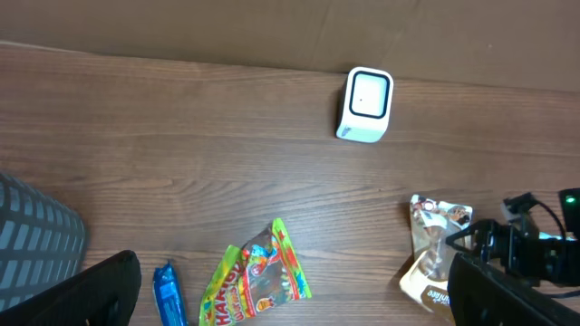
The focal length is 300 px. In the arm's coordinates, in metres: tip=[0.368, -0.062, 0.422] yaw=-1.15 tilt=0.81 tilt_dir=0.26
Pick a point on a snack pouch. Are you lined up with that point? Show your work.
Snack pouch: at (258, 280)
Where the gripper would land if lowered vertically: (248, 268)
Error right in the image ≈ 0.016 m
Error up in the image ≈ -0.017 m
Image right, in the arm's axes = (cos(yaw), sin(yaw)) = (cos(-1.15), sin(-1.15)) = (0.408, -0.913)
Image up, in the arm's axes = (-sin(yaw), cos(yaw)) = (0.913, 0.408)
Move = error right · image right + error up · image up = 0.016 · (0.408, -0.913) + (-0.017) · (0.913, 0.408) = (-0.009, -0.022) m
New position = tip + move = (0.368, -0.062) + (-0.009, -0.022) = (0.359, -0.084) m
Length of the move = √((-0.009)² + (-0.022)²) = 0.024 m
Lined up (within 0.02 m)? 0.024 ≥ 0.02, so no
